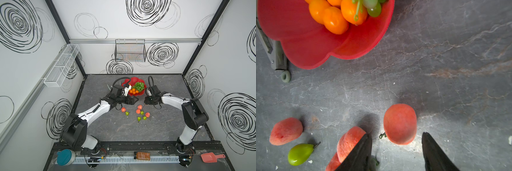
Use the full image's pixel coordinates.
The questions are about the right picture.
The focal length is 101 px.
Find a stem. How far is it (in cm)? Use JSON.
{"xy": [382, 135], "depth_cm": 15.2}
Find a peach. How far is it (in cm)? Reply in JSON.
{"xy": [400, 124], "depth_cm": 10.5}
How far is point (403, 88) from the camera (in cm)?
14.1
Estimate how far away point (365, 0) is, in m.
0.107
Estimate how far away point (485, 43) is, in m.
0.113
